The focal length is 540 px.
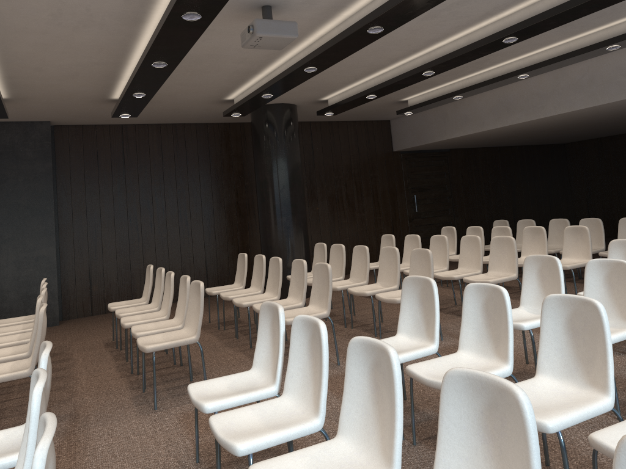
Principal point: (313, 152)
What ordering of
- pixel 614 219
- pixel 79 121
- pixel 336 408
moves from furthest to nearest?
pixel 614 219, pixel 79 121, pixel 336 408

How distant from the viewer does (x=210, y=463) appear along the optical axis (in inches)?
125

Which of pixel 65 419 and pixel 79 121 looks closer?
pixel 65 419

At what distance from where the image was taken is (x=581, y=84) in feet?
24.8

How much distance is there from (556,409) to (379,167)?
9.17 m

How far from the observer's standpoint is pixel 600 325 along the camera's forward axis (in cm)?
253

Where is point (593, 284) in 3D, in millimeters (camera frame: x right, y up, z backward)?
(2025, -958, -3871)

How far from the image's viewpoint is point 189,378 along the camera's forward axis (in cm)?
487

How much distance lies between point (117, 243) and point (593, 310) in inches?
314

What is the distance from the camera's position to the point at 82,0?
4.03m

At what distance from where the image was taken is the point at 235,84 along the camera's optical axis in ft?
23.5

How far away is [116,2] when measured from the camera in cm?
413

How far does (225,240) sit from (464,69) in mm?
5192

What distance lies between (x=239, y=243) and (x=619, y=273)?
23.6ft

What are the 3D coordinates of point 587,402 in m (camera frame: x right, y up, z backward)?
(1.24, -1.13, -2.42)

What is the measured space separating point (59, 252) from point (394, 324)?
5.59 metres

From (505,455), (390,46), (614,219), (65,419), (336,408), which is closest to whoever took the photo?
(505,455)

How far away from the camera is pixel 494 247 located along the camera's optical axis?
6.39m

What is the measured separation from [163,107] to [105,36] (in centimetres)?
336

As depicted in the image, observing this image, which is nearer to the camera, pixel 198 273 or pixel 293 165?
pixel 293 165

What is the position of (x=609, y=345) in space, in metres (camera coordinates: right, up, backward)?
(1.37, -0.90, -2.48)

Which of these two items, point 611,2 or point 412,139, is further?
point 412,139

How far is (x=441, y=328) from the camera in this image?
583 centimetres
